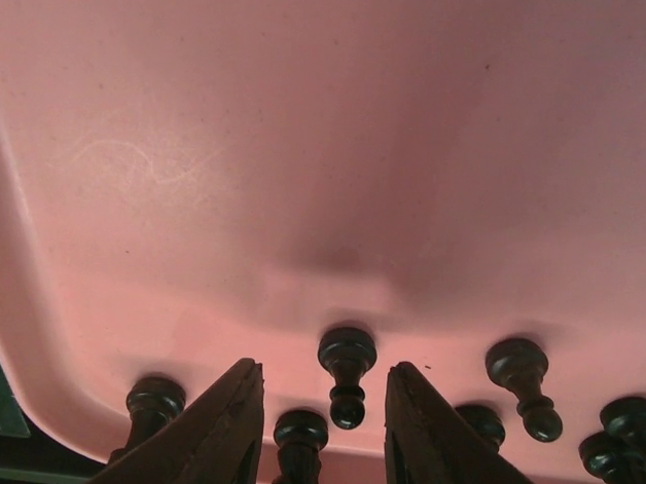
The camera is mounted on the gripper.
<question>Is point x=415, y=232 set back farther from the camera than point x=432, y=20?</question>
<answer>Yep.</answer>
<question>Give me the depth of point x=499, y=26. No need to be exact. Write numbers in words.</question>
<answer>Seven centimetres.</answer>
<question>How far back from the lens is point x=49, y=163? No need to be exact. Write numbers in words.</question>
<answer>Eight centimetres.</answer>
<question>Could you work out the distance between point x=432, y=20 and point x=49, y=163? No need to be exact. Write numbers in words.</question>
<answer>Eight centimetres.</answer>
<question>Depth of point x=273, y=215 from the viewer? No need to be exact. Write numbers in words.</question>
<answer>Nine centimetres.</answer>
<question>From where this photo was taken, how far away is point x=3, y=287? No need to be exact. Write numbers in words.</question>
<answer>Nine centimetres.</answer>
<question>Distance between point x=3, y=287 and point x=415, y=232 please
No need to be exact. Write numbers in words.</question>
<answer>Ten centimetres.</answer>
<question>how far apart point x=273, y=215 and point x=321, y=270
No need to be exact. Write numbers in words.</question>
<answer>Two centimetres.</answer>
